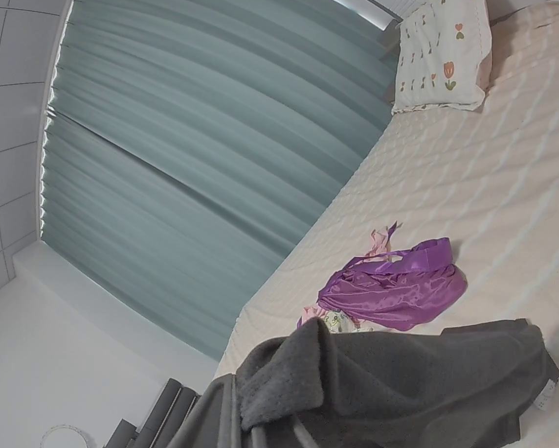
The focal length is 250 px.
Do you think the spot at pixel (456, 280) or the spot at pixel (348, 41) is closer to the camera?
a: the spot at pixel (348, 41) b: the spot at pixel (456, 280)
b
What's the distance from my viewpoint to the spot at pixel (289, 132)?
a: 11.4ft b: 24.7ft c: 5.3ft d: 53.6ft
c
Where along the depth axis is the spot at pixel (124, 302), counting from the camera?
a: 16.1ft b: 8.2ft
b
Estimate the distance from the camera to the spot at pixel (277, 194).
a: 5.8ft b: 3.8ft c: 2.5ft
a
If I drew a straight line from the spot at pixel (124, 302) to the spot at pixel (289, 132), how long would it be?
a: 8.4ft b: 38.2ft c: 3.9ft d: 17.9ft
a
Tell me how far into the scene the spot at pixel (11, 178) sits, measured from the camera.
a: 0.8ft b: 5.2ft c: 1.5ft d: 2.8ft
b
